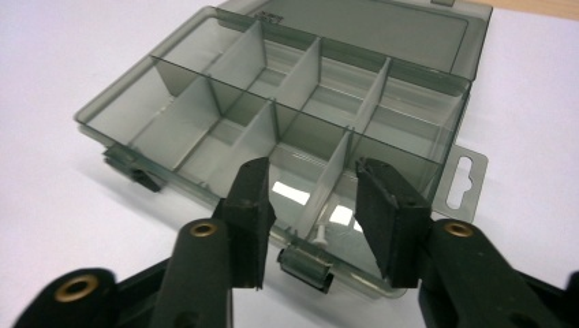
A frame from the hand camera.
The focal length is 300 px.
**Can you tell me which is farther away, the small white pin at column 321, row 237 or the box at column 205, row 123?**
The box

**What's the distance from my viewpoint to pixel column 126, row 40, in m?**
About 0.280 meters

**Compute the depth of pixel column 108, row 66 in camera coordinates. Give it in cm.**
About 26.0 centimeters

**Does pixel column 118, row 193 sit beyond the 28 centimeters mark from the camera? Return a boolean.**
False

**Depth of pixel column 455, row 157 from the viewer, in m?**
About 0.147 meters

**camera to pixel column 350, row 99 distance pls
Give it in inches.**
About 8.7 inches

